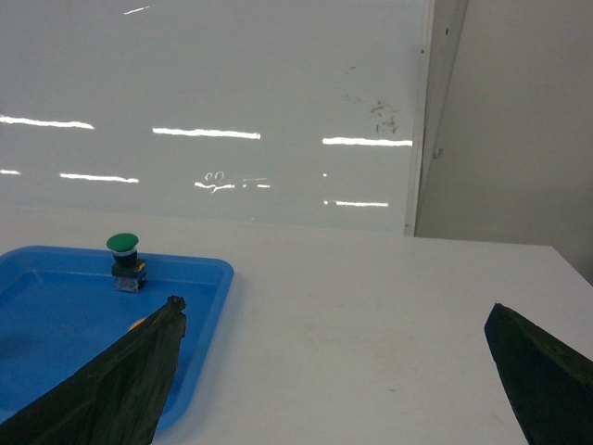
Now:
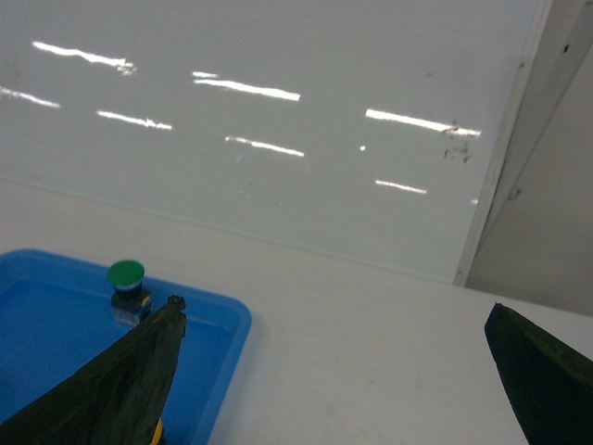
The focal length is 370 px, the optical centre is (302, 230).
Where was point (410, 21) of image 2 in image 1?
[330, 28]
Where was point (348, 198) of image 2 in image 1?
[304, 177]
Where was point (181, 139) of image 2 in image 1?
[154, 148]
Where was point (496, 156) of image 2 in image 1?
[417, 124]
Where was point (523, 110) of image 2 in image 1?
[430, 85]
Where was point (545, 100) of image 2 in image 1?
[441, 72]
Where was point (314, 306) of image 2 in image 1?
[286, 263]
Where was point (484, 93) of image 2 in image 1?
[397, 76]
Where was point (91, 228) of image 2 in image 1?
[82, 232]
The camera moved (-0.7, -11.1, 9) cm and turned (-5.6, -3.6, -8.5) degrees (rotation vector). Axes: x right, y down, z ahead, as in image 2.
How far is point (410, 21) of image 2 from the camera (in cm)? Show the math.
In image 1: (330, 28)
Lens distortion: small
Corrected for the turn = (330, 28) rotated by (5.6, 3.6, 8.5) degrees = (390, -15)
Parallax in y = -15 - 21 = -36 px
Pixels from centre = -15 - 230 = -245 px
Depth = (focal length · move down - pixels from centre · move ahead) / parallax = (370 · (-11.1) - (-245) · 9) / (-36) = (-4107 - (-2205)) / (-36) = -1902 / (-36) = 52.8 cm
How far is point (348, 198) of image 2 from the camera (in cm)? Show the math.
In image 1: (304, 177)
Lens distortion: small
Corrected for the turn = (304, 177) rotated by (5.6, 3.6, 8.5) degrees = (338, 142)
Parallax in y = 142 - 198 = -56 px
Pixels from centre = 142 - 230 = -88 px
Depth = (focal length · move down - pixels from centre · move ahead) / parallax = (370 · (-11.1) - (-88) · 9) / (-56) = (-4107 - (-792)) / (-56) = -3315 / (-56) = 59.2 cm
